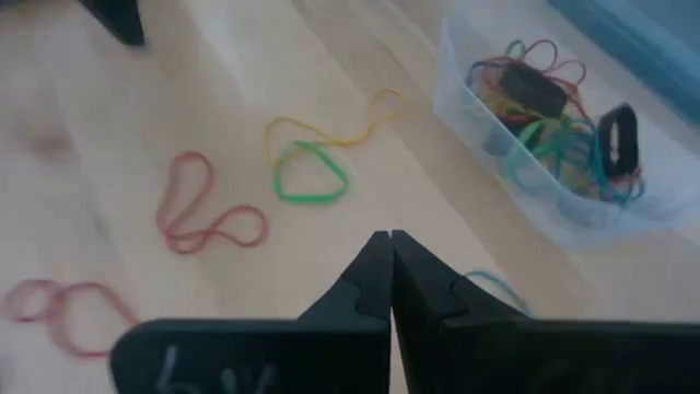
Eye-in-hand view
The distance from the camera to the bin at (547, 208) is 28.4cm.
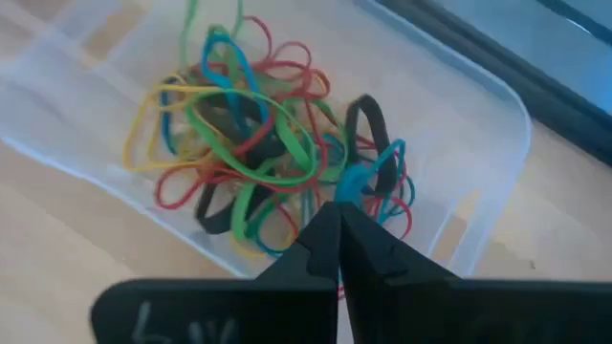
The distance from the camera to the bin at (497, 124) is 22.8cm.
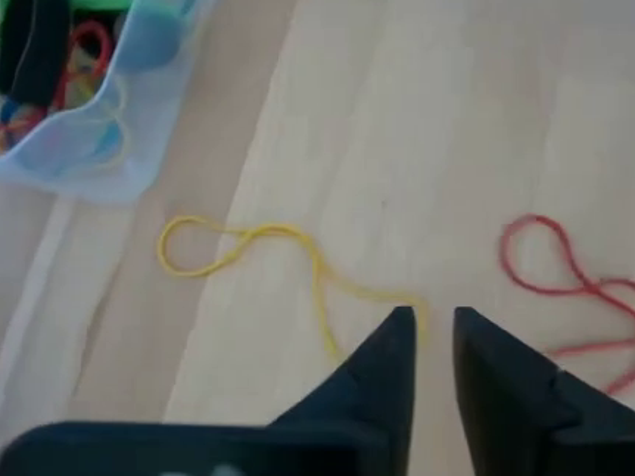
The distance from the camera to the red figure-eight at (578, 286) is 19.6cm.
